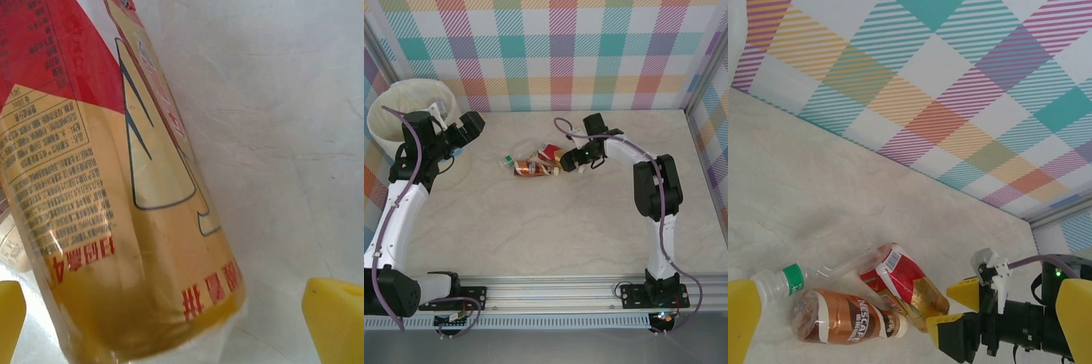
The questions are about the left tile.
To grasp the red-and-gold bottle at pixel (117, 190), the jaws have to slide left.
